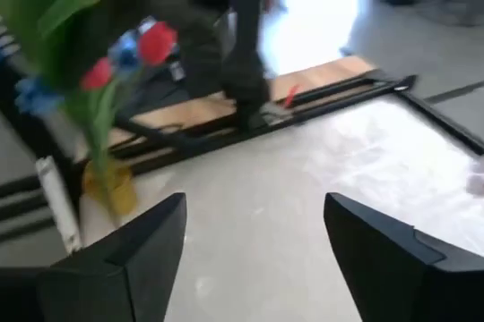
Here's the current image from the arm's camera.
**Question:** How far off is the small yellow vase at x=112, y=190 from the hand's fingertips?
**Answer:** 16.1 inches

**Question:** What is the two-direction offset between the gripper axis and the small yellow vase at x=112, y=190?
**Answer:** left: 8.2 inches, then down: 6.1 inches

